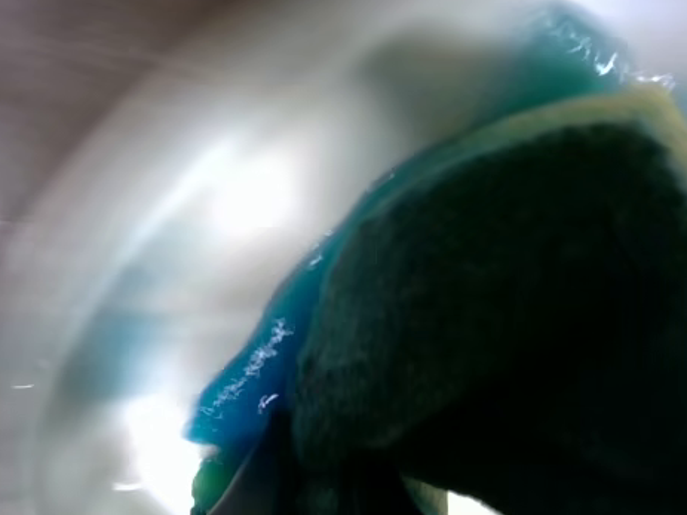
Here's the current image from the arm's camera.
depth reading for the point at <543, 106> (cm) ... 9.1
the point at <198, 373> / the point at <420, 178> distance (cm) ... 5.3
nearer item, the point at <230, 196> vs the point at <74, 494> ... point at <230, 196>
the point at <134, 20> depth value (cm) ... 4.8
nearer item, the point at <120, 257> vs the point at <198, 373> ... point at <120, 257>
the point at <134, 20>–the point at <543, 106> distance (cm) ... 7.2
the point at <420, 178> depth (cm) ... 8.7
